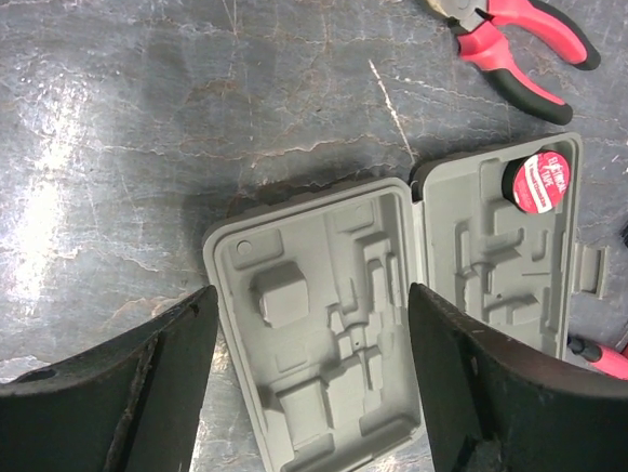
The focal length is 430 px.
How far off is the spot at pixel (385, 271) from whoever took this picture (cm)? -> The depth is 26.9 cm.
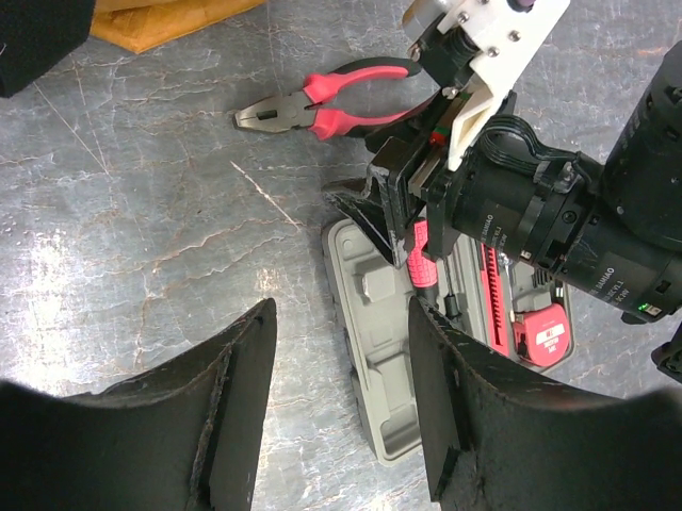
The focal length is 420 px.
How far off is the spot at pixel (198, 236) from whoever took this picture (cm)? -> The depth is 27.7 cm.
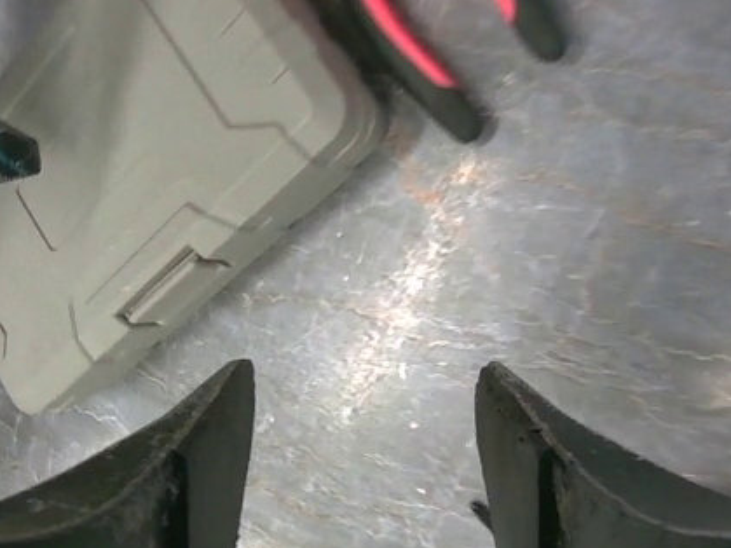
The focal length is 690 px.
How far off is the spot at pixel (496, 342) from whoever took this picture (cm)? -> The depth is 24.8 cm.
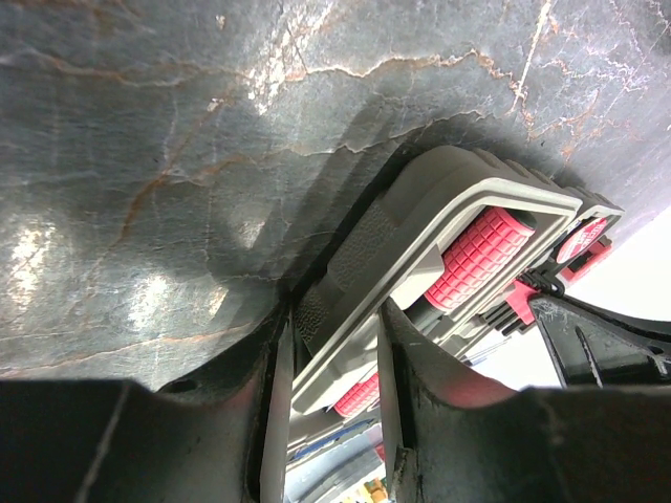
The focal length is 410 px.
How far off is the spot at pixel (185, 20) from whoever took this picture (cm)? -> The depth is 6.1 cm.
